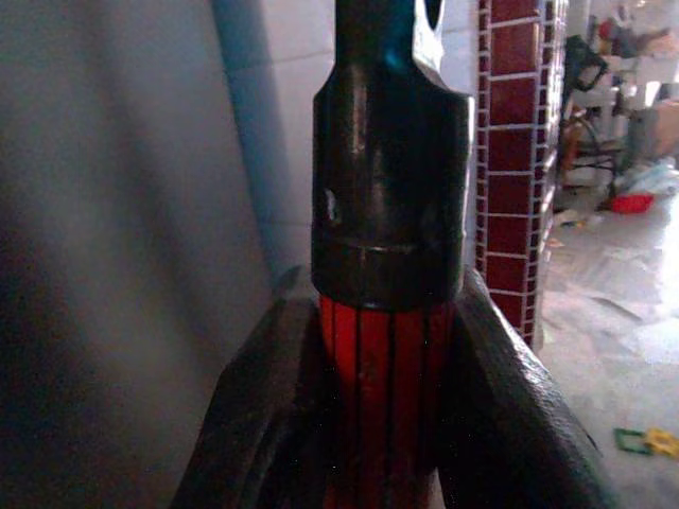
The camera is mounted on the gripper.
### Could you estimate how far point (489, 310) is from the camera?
Maybe 2.8 inches.

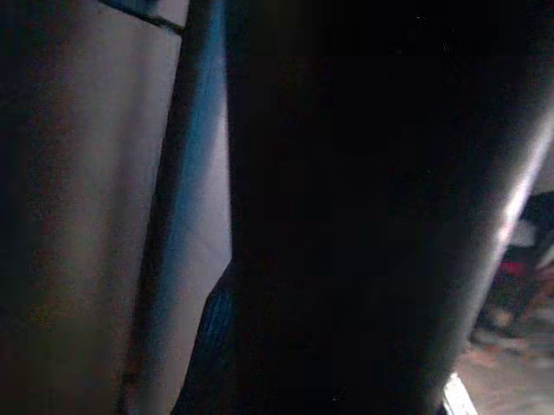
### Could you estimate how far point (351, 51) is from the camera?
Maybe 1.9 inches.

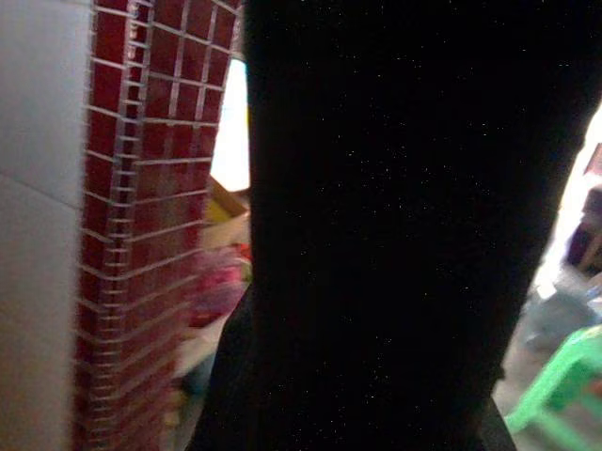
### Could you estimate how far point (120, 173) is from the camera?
Maybe 15.9 inches.

